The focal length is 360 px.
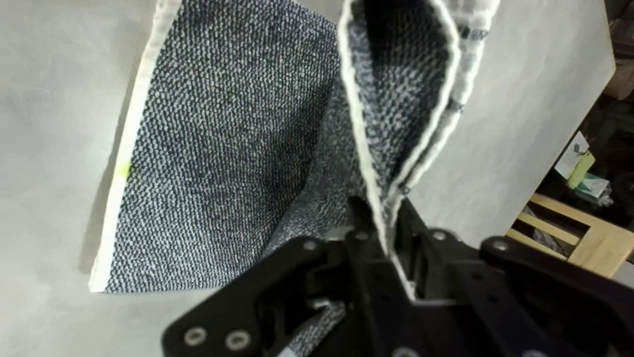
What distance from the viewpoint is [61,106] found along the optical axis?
0.21m

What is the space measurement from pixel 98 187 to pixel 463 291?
0.23 metres

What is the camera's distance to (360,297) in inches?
3.52

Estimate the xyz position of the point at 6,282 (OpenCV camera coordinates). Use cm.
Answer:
(-19.9, 6.5, 23.2)

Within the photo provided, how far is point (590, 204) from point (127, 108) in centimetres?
321.7

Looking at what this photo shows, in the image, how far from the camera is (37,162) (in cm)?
21.1

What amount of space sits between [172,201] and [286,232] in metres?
0.09

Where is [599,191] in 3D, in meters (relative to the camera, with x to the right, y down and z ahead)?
(1.958, 0.077, 2.544)

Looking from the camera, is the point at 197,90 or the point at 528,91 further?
the point at 528,91

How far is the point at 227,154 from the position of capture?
0.865ft

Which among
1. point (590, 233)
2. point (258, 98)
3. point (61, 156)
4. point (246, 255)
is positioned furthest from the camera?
point (590, 233)

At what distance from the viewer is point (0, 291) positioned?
23.2 cm

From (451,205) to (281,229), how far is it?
336 millimetres

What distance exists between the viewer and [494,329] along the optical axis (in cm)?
7.8

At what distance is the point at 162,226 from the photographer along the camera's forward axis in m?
0.26

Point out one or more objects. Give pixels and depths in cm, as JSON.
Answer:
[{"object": "table", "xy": [545, 124], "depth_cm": 62.1}]

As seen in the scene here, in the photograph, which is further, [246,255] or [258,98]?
[246,255]

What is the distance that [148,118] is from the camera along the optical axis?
224 millimetres
